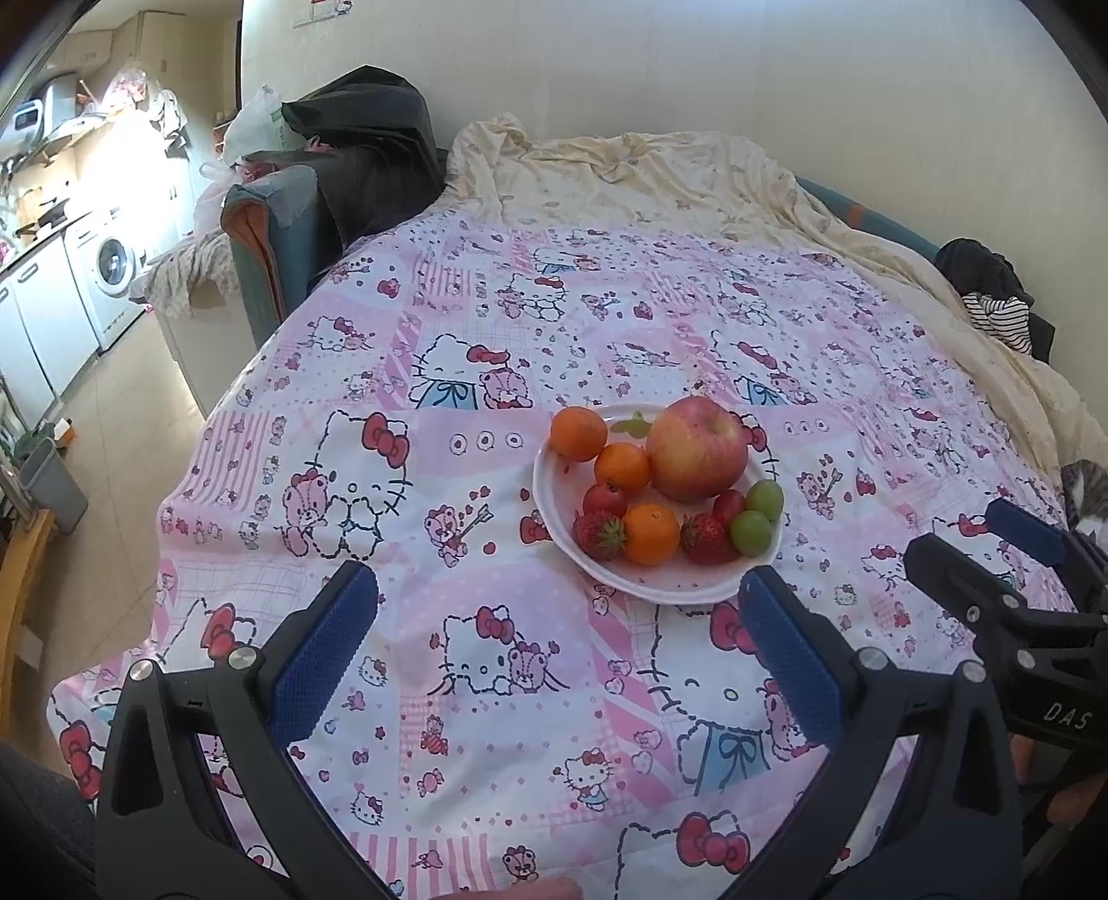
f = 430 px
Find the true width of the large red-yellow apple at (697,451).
7.8 centimetres
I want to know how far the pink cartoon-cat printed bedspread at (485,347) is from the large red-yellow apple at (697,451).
25.6 centimetres
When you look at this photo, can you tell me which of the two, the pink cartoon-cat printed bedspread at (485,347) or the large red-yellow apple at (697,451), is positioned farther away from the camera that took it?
the pink cartoon-cat printed bedspread
